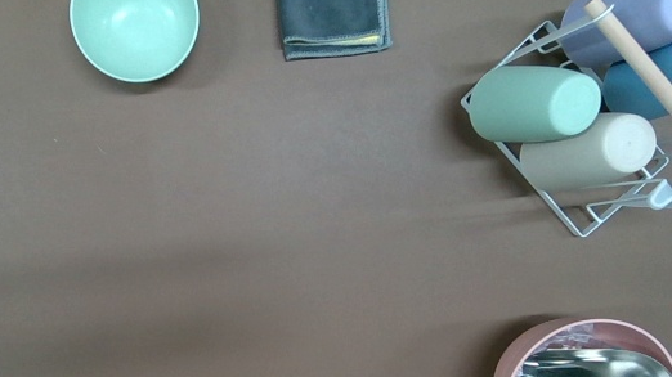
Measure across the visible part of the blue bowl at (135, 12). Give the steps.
True size ≈ 13.7 cm
Opposite edges: (70, 15), (198, 15)
Size in the image = 198 − 70 = 128 px
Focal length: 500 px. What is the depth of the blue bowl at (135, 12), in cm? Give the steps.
Depth = focal length × true size ÷ size in the image = 500 × 13.7 ÷ 128 = 53.5 cm
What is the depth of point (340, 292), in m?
0.62
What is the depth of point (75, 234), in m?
0.60
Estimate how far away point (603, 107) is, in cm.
56.1
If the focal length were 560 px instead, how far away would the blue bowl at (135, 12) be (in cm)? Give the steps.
Depth = focal length × true size ÷ size in the image = 560 × 13.7 ÷ 128 = 59.9 cm
